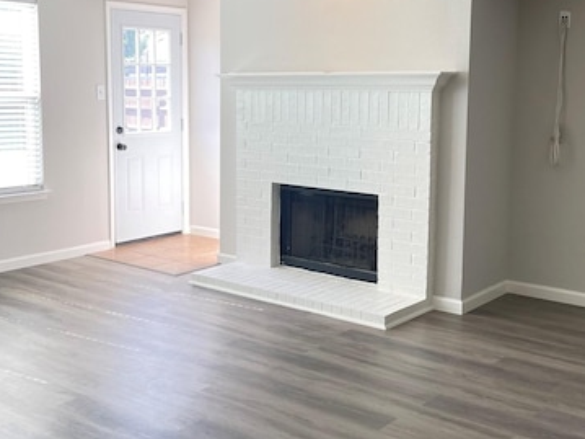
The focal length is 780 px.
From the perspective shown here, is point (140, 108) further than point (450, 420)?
Yes

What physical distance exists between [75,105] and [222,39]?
4.41ft

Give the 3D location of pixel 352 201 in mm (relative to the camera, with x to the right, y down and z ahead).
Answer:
(392, -120, 5133)

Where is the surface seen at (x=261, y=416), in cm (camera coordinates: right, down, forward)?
(-13, 82, 329)

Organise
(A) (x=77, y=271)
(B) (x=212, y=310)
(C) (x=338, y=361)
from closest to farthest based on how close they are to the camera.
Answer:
(C) (x=338, y=361) < (B) (x=212, y=310) < (A) (x=77, y=271)

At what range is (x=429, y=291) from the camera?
15.9ft

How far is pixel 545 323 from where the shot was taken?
4.65 metres

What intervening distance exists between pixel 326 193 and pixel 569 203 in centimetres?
153

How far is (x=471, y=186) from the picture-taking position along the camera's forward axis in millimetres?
4747

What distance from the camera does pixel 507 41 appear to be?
493 centimetres

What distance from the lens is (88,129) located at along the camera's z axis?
243 inches

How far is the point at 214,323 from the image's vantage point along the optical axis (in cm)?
451

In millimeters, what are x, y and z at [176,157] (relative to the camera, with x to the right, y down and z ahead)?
(-1059, -567, 7037)

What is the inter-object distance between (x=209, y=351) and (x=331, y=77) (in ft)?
6.29

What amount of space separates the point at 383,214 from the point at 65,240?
2679mm

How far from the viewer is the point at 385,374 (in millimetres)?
3818

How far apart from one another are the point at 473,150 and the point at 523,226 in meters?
0.80

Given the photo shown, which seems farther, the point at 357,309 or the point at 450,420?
the point at 357,309

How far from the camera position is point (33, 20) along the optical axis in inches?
222

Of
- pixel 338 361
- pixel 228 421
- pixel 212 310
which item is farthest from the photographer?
pixel 212 310

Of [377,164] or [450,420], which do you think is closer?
[450,420]

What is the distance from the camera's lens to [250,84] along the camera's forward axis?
17.5 feet

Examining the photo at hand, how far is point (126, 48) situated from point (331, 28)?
2160 mm
